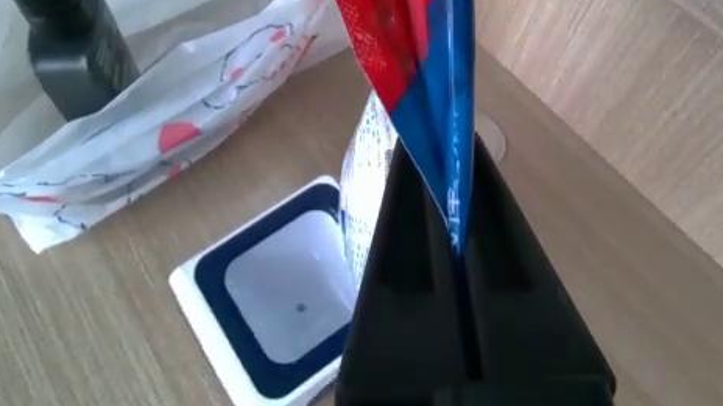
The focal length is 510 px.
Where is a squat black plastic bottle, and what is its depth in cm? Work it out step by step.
Pixel: (84, 66)
Opposite edges: (29, 43), (106, 6)
Apparent size = √((106 - 29)² + (43 - 6)²) = 85 px
True size ≈ 4.8 cm
Depth = focal length × true size / apparent size = 510 × 4.8 / 85 = 28.8 cm
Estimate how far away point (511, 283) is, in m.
0.080
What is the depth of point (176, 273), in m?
0.265
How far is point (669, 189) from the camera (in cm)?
35.4
